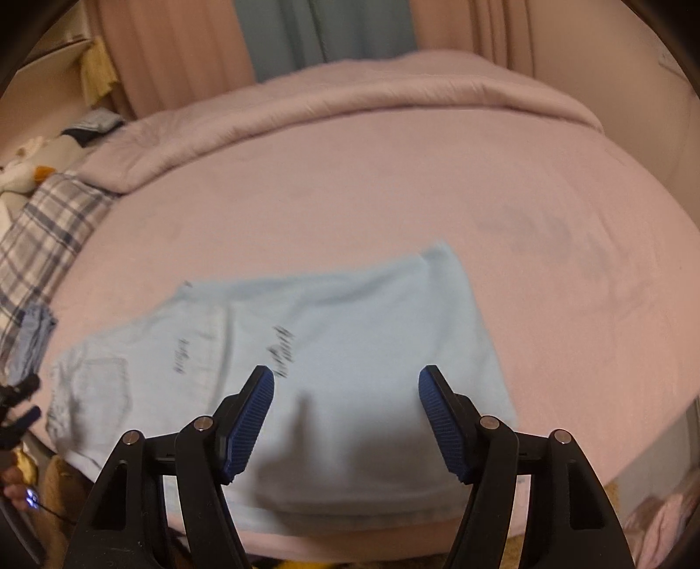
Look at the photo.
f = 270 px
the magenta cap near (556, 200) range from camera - Magenta cap not found
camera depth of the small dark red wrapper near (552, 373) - Small dark red wrapper not visible
rolled pink duvet pixel - (350, 100)
distance from camera to the surface at (394, 244) - 22.9 cm
estimated depth of the surface at (414, 237) - 23.0 cm
